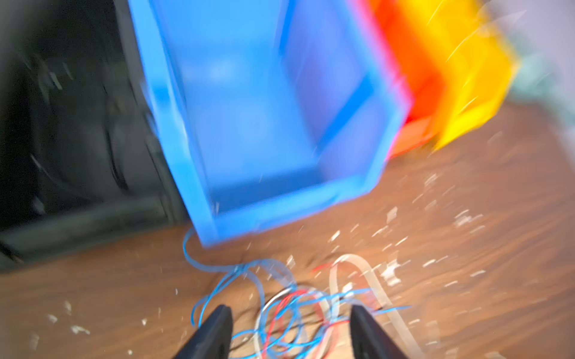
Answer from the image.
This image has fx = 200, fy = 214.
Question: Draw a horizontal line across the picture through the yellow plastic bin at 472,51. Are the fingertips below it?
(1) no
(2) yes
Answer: (2)

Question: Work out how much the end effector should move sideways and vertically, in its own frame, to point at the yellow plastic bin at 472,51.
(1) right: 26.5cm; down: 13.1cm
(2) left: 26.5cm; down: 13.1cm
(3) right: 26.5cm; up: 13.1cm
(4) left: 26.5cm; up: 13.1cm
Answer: (3)

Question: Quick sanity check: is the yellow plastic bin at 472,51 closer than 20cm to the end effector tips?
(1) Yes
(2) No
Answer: (2)

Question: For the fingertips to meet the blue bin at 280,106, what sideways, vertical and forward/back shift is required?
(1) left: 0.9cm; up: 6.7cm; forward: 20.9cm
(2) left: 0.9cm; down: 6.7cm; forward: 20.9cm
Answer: (1)

